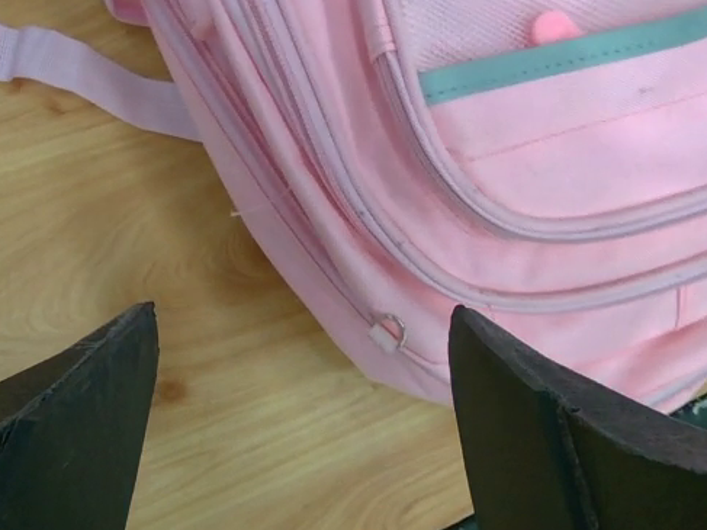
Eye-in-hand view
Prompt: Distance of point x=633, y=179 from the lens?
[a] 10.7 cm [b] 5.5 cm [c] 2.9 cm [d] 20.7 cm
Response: d

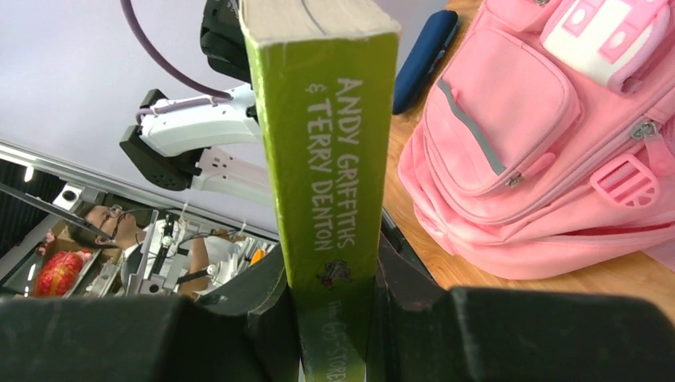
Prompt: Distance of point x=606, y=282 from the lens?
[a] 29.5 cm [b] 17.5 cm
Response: a

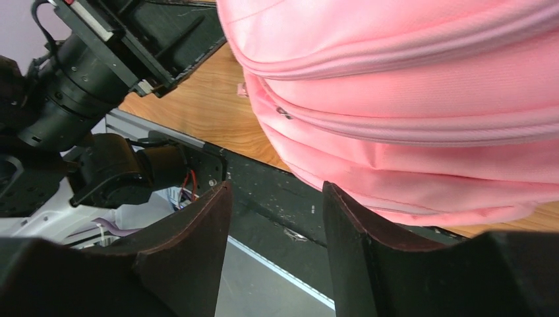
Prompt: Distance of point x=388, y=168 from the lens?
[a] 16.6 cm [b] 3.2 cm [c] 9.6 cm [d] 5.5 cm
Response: a

